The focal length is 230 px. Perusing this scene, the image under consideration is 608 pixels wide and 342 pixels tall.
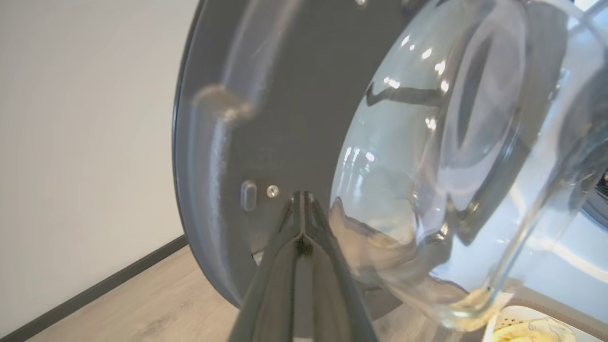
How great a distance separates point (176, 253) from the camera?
74.8 centimetres

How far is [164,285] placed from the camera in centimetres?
65.2

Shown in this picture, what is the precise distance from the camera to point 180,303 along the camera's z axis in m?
0.605

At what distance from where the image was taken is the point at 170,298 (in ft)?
2.034

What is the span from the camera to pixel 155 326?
55.6cm

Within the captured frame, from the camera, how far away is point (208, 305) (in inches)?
23.68
